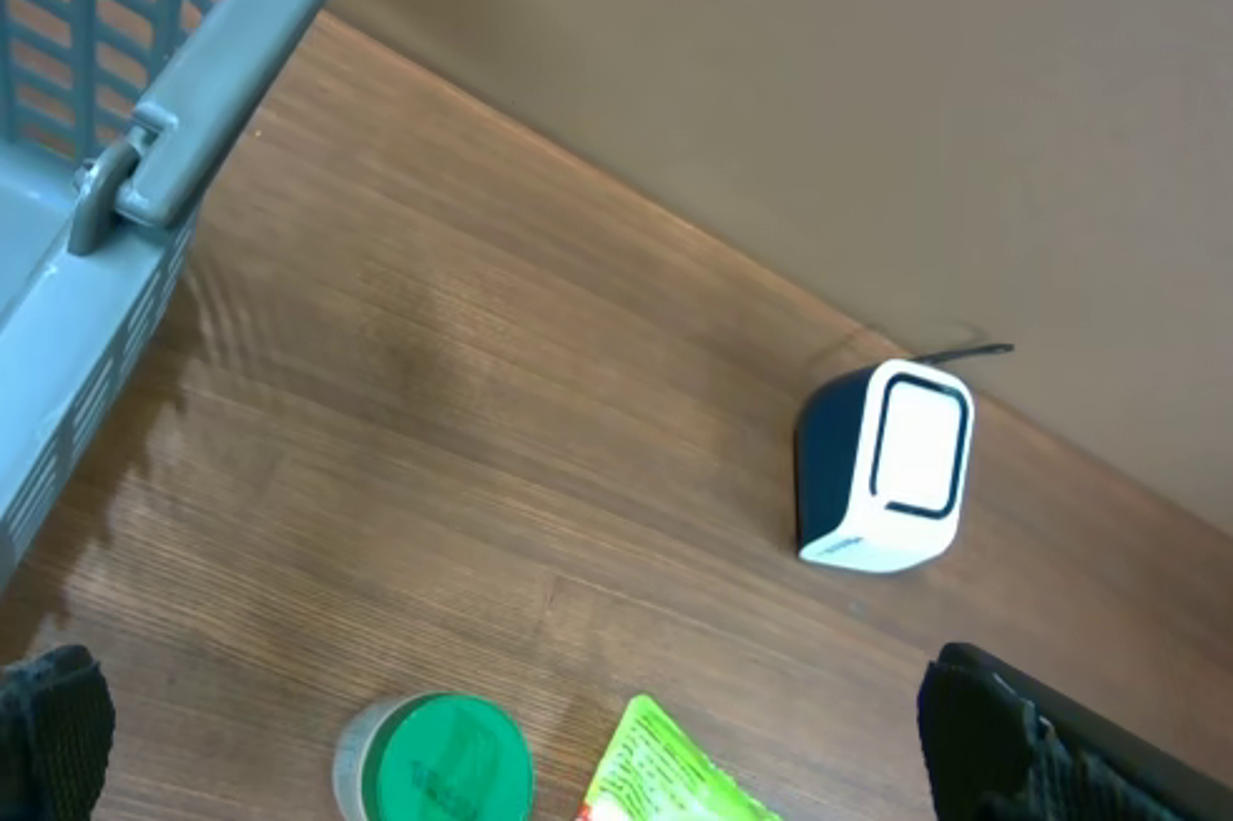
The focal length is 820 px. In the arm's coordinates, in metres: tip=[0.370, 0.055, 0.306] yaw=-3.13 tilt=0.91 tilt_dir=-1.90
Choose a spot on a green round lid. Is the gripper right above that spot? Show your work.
Green round lid: at (448, 772)
Going straight down, the gripper lands at: (239, 716)
Error right in the picture ≈ 0.074 m
Error up in the picture ≈ -0.020 m
Picture right, in the arm's axes = (cos(yaw), sin(yaw)) = (cos(-3.13), sin(-3.13)) = (-1.000, -0.012)
Picture up, in the arm's axes = (-sin(yaw), cos(yaw)) = (0.012, -1.000)
Move = error right · picture right + error up · picture up = 0.074 · (-1.000, -0.012) + (-0.020) · (0.012, -1.000) = (-0.074, 0.019) m
Goal = tip + move = (0.370, 0.055) + (-0.074, 0.019) = (0.296, 0.074) m
Length of the move = √((-0.074)² + 0.019²) = 0.076 m
Lined up (within 0.02 m)? 0.076 ≥ 0.02, so no
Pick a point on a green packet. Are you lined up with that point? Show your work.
Green packet: at (664, 802)
Going straight down, the gripper lands at: (239, 716)
Error right in the picture ≈ 0.211 m
Error up in the picture ≈ -0.038 m
Picture right, in the arm's axes = (cos(yaw), sin(yaw)) = (cos(-3.13), sin(-3.13)) = (-1.000, -0.012)
Picture up, in the arm's axes = (-sin(yaw), cos(yaw)) = (0.012, -1.000)
Move = error right · picture right + error up · picture up = 0.211 · (-1.000, -0.012) + (-0.038) · (0.012, -1.000) = (-0.211, 0.035) m
Goal = tip + move = (0.370, 0.055) + (-0.211, 0.035) = (0.159, 0.090) m
Length of the move = √((-0.211)² + 0.035²) = 0.214 m
Lined up (within 0.02 m)? 0.214 ≥ 0.02, so no
